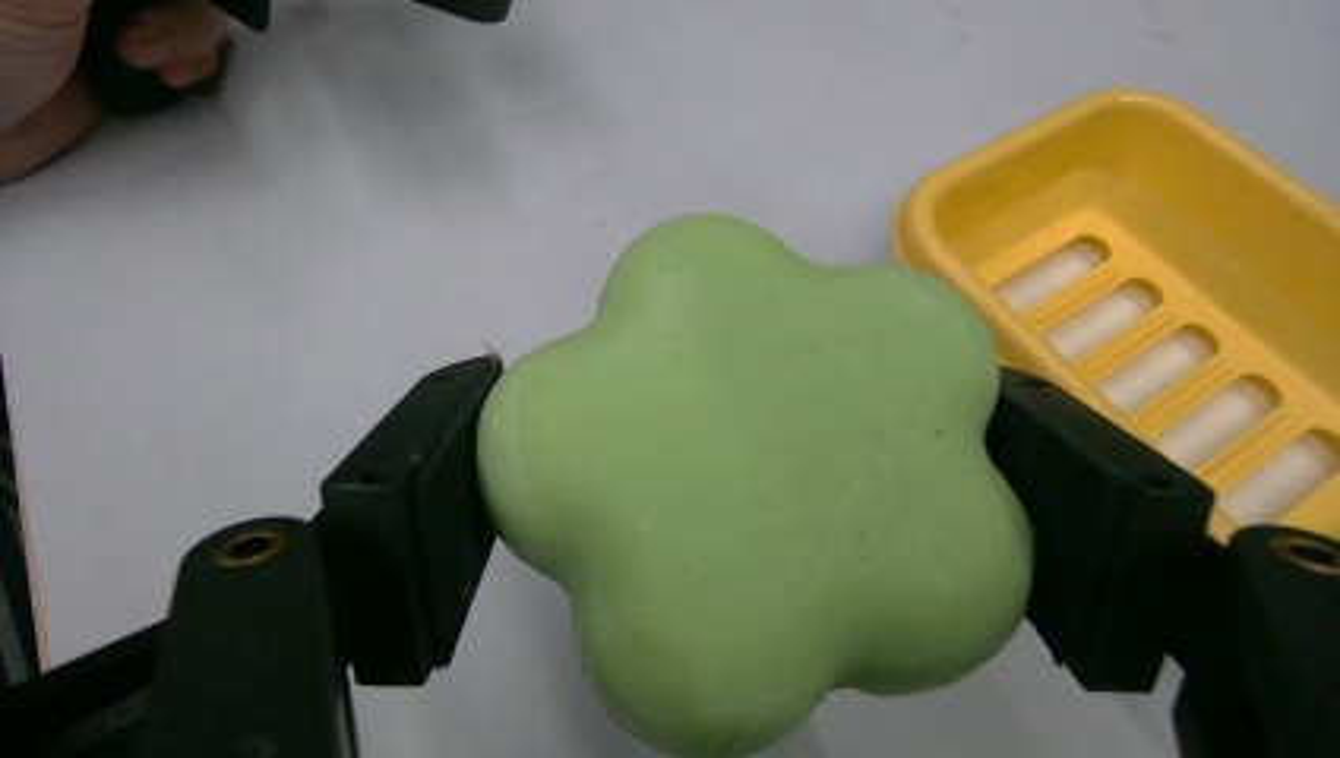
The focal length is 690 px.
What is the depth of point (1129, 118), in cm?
17.9
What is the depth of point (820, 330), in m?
0.079
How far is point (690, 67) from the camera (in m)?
0.238
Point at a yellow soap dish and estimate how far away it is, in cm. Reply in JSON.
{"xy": [1136, 247], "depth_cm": 18.5}
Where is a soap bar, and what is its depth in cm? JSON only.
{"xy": [741, 481], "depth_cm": 7.1}
